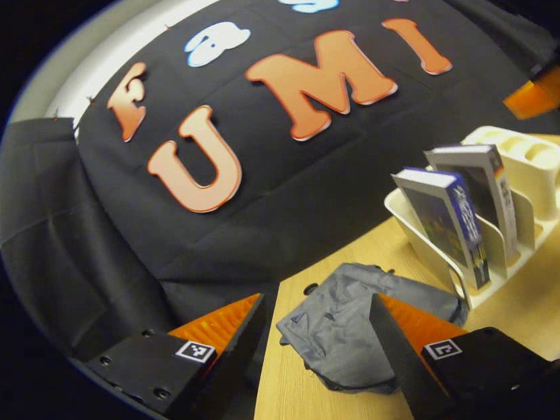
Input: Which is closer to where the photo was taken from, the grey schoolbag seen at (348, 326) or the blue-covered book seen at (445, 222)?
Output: The blue-covered book is closer to the camera.
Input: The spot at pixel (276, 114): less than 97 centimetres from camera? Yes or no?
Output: yes
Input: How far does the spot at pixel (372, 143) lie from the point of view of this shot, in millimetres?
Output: I'd say 551 millimetres.
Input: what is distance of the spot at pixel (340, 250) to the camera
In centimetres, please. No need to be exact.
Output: Maybe 68 centimetres.
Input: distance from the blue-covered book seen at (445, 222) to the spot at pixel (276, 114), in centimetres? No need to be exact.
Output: 51 centimetres
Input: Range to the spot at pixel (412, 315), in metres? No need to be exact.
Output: The depth is 0.10 metres.
